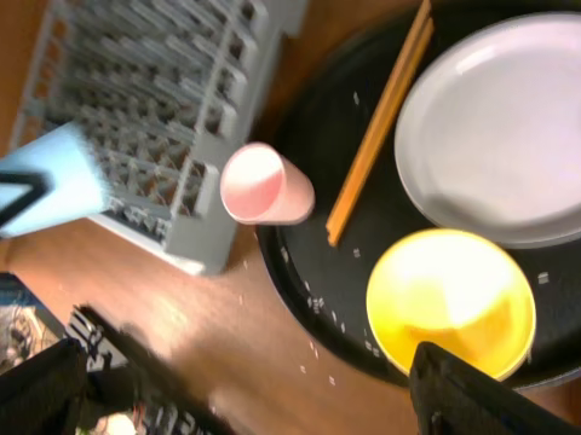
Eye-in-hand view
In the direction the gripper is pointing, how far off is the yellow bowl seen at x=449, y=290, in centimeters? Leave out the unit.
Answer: 21.6
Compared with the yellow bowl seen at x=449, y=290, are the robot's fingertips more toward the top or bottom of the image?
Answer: bottom
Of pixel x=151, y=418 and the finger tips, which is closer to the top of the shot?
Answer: the finger tips
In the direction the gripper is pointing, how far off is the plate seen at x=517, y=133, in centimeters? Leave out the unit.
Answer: 26.3
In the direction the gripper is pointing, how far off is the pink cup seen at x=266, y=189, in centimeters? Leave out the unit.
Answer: 33.0
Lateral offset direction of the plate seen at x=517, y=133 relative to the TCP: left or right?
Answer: right
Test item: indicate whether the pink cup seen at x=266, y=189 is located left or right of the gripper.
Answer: right
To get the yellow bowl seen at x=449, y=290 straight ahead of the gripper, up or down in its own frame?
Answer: down
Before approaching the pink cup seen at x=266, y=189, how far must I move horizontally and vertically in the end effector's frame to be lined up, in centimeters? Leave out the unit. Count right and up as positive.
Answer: 2.0, -8.0
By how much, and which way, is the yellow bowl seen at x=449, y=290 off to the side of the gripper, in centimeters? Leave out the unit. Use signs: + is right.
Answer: 17.8
